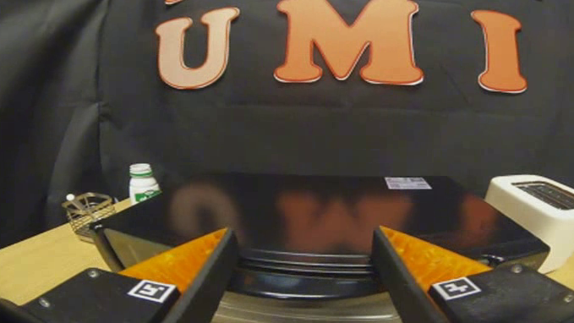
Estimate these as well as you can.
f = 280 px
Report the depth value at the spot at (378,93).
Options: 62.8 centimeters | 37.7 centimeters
62.8 centimeters
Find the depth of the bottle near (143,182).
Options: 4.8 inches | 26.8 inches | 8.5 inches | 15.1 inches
15.1 inches
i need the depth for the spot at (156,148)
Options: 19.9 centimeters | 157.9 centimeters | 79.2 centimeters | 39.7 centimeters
79.2 centimeters
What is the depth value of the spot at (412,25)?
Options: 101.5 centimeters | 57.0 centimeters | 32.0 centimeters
57.0 centimeters
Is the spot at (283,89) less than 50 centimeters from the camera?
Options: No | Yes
No
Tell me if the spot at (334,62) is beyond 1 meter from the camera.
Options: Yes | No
No
